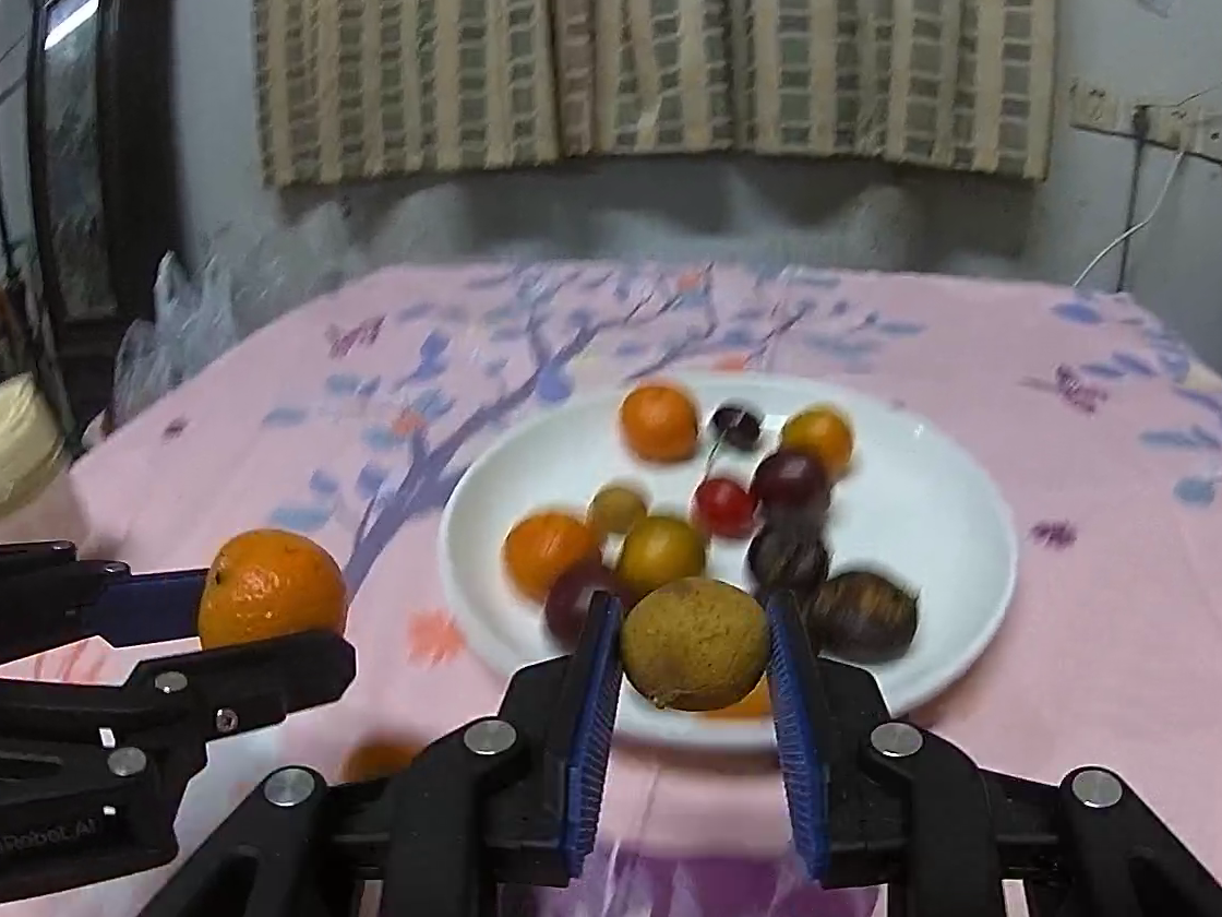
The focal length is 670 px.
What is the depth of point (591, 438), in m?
0.38
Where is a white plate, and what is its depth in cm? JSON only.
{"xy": [918, 509], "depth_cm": 32.5}
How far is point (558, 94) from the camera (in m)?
0.90
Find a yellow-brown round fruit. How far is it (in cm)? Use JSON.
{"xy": [693, 642], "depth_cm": 10.7}
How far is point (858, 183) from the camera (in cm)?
102.8
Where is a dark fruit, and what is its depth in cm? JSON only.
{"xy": [863, 617], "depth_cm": 24.0}
